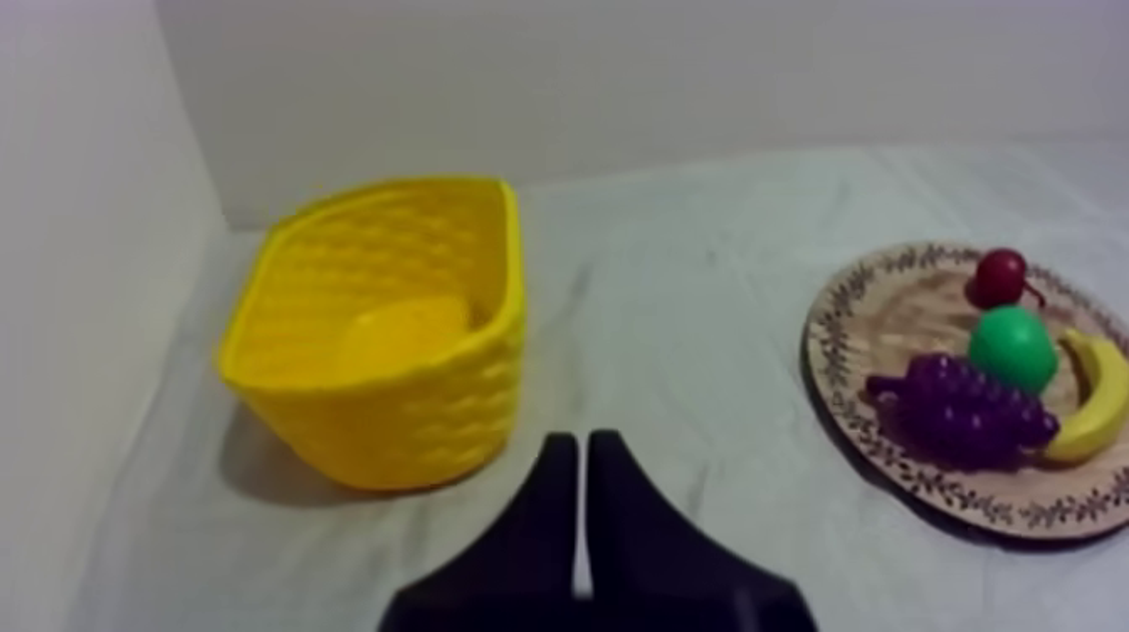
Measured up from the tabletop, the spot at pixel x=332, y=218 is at 10 cm.
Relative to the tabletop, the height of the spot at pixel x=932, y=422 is 3 cm.
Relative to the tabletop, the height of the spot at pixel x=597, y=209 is 0 cm.
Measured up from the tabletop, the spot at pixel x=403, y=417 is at 8 cm.
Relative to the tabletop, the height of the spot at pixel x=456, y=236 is 6 cm.
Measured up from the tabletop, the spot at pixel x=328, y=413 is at 9 cm.
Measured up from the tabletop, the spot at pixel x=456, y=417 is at 6 cm.
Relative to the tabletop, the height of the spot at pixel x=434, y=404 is 8 cm.
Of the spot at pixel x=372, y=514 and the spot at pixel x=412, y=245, the spot at pixel x=412, y=245 is higher.
